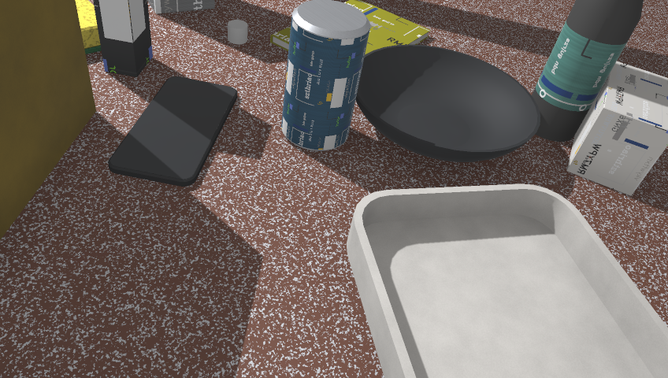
the bowl near column 445, row 103 vs the can near column 323, row 73, which is further away
A. the can
B. the bowl
B. the bowl

How much farther than the box near column 622, row 130 is the point at column 280, row 82 from the camera?
A. 0.278 meters
B. 0.093 meters
C. 0.481 meters
D. 0.161 meters
B. 0.093 meters

Is the point at column 456, row 72 or the point at column 631, row 287 the nearer one?
A. the point at column 456, row 72
B. the point at column 631, row 287
B. the point at column 631, row 287

How much larger is the depth of the point at column 259, row 58 than that of the point at column 443, row 231?
A. 0.170 meters
B. 0.309 meters
A. 0.170 meters

What distance separates the phone near column 175, row 132 from the camera?
A. 0.114 meters
B. 0.231 meters
C. 0.472 meters
C. 0.472 meters

